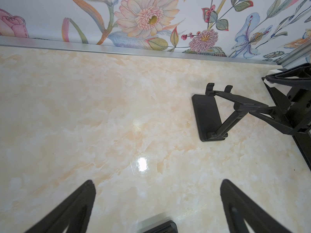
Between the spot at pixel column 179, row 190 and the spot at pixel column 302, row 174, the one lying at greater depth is the spot at pixel column 302, row 174.
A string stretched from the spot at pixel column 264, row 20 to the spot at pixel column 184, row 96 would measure 0.320m.
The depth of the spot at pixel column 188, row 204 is 0.251m.
